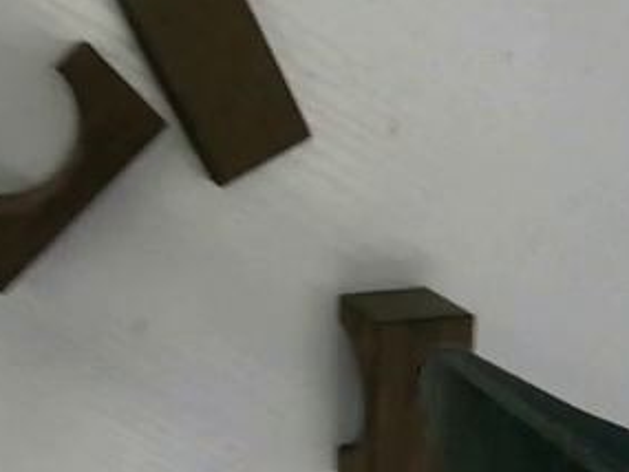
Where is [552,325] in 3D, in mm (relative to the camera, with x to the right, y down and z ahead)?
(74, 28, 289)

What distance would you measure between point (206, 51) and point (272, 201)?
4.9 cm

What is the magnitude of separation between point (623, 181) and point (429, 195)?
6.5 centimetres

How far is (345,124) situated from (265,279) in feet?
0.163

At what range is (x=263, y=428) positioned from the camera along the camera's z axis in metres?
0.263

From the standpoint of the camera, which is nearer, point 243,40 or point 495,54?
point 243,40

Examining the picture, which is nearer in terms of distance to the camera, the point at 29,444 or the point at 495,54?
the point at 29,444

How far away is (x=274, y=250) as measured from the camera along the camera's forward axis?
0.253 m

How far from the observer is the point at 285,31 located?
0.240 metres

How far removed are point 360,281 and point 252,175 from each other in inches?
1.85

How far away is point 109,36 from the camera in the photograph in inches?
8.84

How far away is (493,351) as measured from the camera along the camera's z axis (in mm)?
284

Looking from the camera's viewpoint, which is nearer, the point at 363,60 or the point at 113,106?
the point at 113,106

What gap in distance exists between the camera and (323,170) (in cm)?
25.2

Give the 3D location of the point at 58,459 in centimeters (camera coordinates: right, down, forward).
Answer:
(-7.4, 6.5, 24.5)

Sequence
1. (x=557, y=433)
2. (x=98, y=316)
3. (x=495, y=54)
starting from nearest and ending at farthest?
(x=557, y=433), (x=98, y=316), (x=495, y=54)

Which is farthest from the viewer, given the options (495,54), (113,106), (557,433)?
(495,54)

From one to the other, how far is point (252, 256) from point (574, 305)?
10.8 centimetres

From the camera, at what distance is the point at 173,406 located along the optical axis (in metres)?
0.253

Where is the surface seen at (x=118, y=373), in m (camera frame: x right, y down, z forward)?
(-0.057, 0.040, 0.245)

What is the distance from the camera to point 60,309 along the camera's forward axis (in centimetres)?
23.6

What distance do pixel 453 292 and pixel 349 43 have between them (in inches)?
3.27

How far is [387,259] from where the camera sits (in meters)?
0.265
